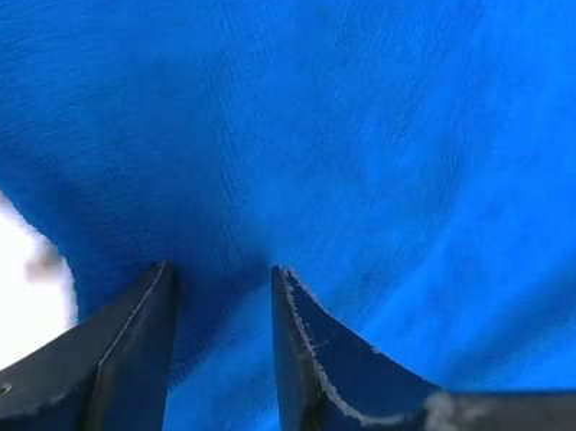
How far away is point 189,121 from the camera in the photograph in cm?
12.8

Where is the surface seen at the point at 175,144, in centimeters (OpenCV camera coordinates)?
(-2.6, -1.7, 13.0)

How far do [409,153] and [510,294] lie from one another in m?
0.069

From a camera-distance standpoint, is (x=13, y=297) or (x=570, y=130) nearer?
(x=13, y=297)

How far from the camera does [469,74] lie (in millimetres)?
146

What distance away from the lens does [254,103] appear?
0.131 metres

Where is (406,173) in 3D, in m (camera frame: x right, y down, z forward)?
(0.032, -0.011, 0.154)

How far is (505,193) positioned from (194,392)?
0.362 ft

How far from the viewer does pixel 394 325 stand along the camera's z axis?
0.589 ft

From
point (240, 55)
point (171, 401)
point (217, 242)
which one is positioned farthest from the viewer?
point (171, 401)

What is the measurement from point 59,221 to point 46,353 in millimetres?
51

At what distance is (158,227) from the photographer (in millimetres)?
139

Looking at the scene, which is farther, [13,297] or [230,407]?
[230,407]

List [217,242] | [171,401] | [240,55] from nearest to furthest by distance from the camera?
[240,55] < [217,242] < [171,401]

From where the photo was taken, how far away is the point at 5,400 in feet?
0.214

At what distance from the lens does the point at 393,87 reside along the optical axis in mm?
140

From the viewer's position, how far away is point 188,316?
6.09 inches

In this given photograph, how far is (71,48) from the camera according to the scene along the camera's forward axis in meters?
0.113

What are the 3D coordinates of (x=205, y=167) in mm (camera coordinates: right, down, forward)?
(-20, -12, 135)

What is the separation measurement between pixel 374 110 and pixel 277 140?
2.6 centimetres

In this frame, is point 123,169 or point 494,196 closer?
point 123,169

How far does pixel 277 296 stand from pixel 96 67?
0.063m

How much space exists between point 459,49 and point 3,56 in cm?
10.7
